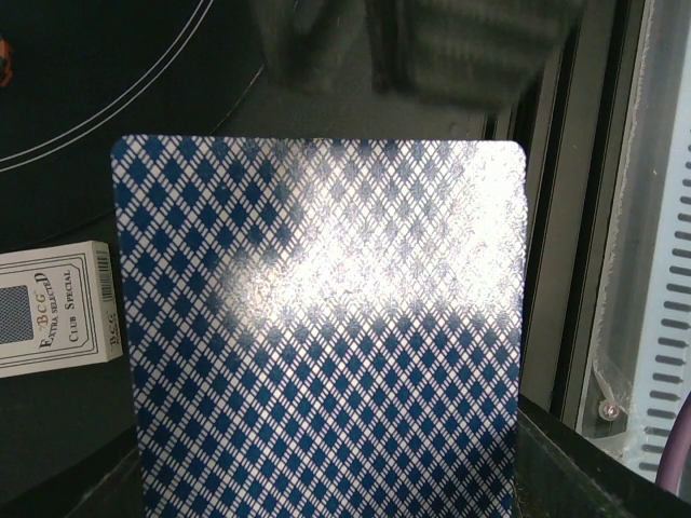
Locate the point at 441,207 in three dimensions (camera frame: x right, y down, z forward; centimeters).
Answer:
(1.5, -0.9, 6.7)

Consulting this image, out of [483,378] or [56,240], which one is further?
[56,240]

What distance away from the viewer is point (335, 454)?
0.061 metres

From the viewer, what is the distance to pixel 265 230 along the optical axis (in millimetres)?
63

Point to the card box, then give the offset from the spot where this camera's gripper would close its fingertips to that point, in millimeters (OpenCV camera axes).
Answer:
(54, 308), offset (-153, -9, 124)

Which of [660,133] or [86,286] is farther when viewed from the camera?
[660,133]

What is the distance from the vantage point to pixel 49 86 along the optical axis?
24.1 centimetres

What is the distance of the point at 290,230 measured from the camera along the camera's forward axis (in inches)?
2.50

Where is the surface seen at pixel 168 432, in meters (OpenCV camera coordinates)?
(-0.027, 0.026, 0.064)

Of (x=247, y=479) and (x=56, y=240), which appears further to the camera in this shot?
(x=56, y=240)

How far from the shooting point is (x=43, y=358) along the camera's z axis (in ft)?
0.715

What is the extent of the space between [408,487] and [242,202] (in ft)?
0.146

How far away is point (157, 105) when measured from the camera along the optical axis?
24.5 centimetres

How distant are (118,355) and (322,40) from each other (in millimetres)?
205

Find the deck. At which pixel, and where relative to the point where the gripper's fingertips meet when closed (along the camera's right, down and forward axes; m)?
(324, 324), offset (-0.004, -0.023, -0.030)

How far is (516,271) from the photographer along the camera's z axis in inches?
2.78

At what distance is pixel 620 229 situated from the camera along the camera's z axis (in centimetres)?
25.8

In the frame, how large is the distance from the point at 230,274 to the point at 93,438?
236 mm
